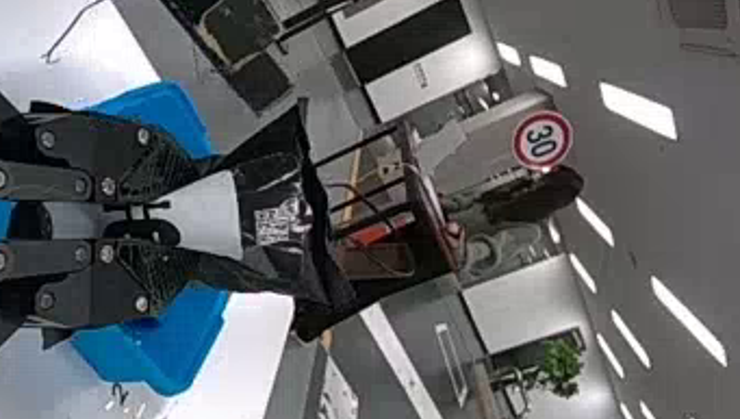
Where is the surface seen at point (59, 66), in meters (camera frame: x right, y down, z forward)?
(-0.338, -0.156, 0.495)

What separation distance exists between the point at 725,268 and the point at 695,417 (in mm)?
2476

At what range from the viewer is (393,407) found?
3.424 meters

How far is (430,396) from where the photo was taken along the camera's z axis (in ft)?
14.722

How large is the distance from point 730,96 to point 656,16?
0.749 metres

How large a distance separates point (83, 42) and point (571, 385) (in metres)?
7.673

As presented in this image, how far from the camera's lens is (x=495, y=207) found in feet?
6.782

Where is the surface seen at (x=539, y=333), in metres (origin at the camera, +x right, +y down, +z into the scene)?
(2.517, 1.853, 7.114)

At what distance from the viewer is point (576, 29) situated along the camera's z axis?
14.244ft

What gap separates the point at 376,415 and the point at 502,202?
1778 mm

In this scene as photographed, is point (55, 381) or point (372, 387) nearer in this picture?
point (55, 381)

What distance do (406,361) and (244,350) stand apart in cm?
387.1

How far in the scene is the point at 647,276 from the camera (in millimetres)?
4904

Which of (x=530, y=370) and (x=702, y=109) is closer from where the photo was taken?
(x=702, y=109)

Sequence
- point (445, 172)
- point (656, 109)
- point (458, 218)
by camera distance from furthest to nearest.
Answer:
point (445, 172) > point (656, 109) > point (458, 218)

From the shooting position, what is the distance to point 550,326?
7148 millimetres

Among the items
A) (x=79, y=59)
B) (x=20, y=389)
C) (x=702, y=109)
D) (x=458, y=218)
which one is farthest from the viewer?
(x=702, y=109)

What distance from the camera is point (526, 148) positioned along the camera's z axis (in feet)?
11.602

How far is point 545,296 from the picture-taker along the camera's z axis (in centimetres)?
715.9

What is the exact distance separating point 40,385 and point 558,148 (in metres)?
3.580

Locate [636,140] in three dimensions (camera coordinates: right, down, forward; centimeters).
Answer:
(225.0, -58.6, 408.3)

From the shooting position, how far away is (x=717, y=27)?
262.7cm

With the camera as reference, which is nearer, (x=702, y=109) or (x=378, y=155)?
(x=702, y=109)
